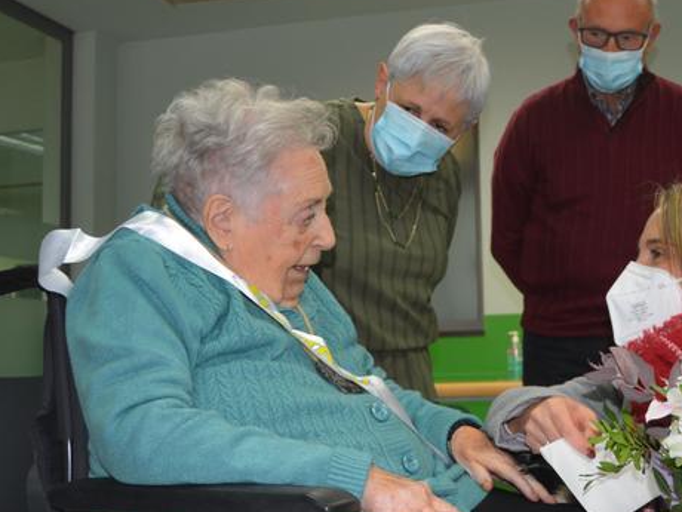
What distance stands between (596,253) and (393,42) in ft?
11.5

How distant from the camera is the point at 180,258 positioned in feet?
4.87

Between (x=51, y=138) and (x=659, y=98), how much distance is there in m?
4.17

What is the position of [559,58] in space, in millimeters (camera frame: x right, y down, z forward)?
(1146, -1036, 5573)

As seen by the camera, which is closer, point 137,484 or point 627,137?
point 137,484

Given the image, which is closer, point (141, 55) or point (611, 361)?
point (611, 361)

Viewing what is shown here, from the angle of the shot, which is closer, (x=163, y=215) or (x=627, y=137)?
(x=163, y=215)

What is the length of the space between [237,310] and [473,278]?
13.9ft

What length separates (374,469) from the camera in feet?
4.07

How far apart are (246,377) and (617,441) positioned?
52 centimetres

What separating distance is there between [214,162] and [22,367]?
4281 millimetres

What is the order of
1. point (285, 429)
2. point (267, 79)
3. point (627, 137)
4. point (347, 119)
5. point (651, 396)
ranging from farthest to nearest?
1. point (267, 79)
2. point (627, 137)
3. point (347, 119)
4. point (285, 429)
5. point (651, 396)

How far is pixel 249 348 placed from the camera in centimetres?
149

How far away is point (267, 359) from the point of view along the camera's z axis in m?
1.51

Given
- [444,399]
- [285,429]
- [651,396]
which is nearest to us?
[651,396]

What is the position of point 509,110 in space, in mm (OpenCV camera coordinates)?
(887, -767, 5618)

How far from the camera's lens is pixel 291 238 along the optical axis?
1.61 m

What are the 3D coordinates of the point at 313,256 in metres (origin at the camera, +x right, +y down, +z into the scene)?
(-0.04, 0.00, 1.65)

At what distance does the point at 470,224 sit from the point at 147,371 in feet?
14.7

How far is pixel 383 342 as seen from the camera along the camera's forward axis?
7.00 ft

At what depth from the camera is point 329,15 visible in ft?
19.5

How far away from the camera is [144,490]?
1.21 m

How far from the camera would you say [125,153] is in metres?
6.35
